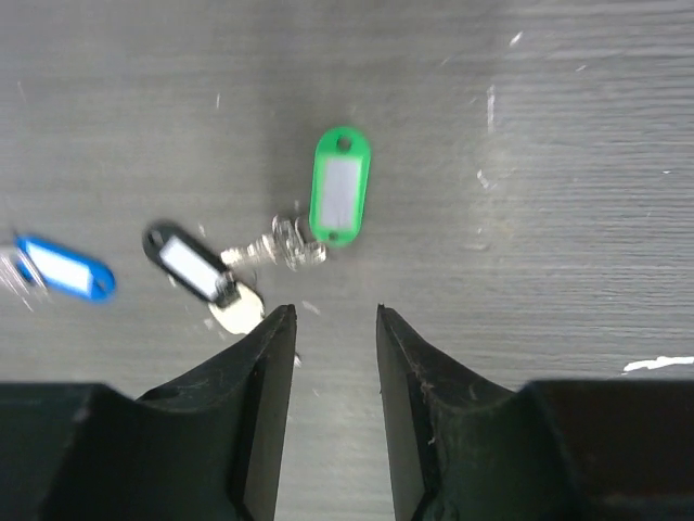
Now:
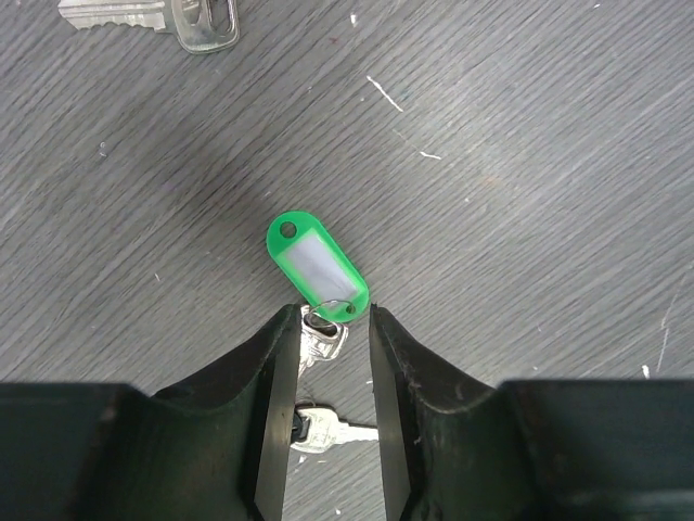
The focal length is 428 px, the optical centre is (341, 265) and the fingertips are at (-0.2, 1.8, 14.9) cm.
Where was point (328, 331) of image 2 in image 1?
[307, 242]
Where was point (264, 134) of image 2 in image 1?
[386, 65]
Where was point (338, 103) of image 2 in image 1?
[456, 89]
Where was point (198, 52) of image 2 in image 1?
out of view
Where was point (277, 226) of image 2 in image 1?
[338, 132]
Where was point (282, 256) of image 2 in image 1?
[322, 159]
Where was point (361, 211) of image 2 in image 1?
[404, 177]
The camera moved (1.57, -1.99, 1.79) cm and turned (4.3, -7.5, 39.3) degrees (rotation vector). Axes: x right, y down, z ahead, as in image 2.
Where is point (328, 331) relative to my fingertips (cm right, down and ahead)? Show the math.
In image 1: (307, 242)
Lens distortion: small
Corrected for the turn = (307, 242) rotated by (-4.3, 7.5, -39.3) degrees = (363, 280)
Shift in y = 280 - 331 = -51 px
Pixels from centre = 280 - 265 = 15 px
Depth = (focal length * move down - pixels from centre * move ahead) / shift = (428 * (-1.99) - 15 * 1.79) / (-51) = (-851.72 - 26.85) / (-51) = -878.57 / (-51) = 17.2 cm
Right of the camera = (x - centre x) * depth / focal length = (328 - 341) * 17.2 / 428 = -0.5 cm
Down from the camera = (y - centre y) * depth / focal length = (331 - 265) * 17.2 / 428 = 2.7 cm
Offset = (right, down, depth) - fingertips = (-0.5, 2.7, 17.2) - (-0.2, 1.8, 14.9) = (-0.3, 0.9, 2.3) cm
If I closed now, would that point be between the fingertips? no
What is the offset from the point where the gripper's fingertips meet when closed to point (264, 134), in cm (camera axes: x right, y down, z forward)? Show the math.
In image 1: (386, 65)
Lens distortion: small
Corrected for the turn = (386, 65) rotated by (-4.3, 7.5, -39.3) degrees = (313, 98)
Shift in x = 313 - 264 = 49 px
Pixels from centre = 313 - 341 = -28 px
Depth = (focal length * move right - pixels from centre * move ahead) / shift = (428 * 1.57 - (-28) * 1.79) / 49 = (671.96 - (-50.12)) / 49 = 722.08 / 49 = 14.7 cm
Right of the camera = (x - centre x) * depth / focal length = (264 - 341) * 14.7 / 428 = -2.6 cm
Down from the camera = (y - centre y) * depth / focal length = (134 - 265) * 14.7 / 428 = -4.5 cm
Offset = (right, down, depth) - fingertips = (-2.6, -4.5, 14.7) - (-0.2, 1.8, 14.9) = (-2.4, -6.3, -0.2) cm
If I closed now, would that point be between the fingertips? no
